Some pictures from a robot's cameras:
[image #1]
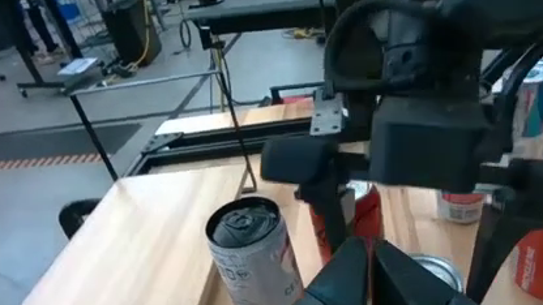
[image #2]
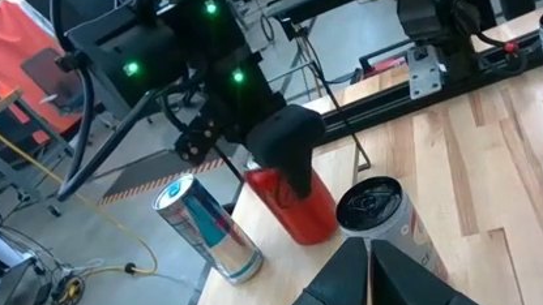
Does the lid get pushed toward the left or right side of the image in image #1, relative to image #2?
left

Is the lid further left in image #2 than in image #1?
no

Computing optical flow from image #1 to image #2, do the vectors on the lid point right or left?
right

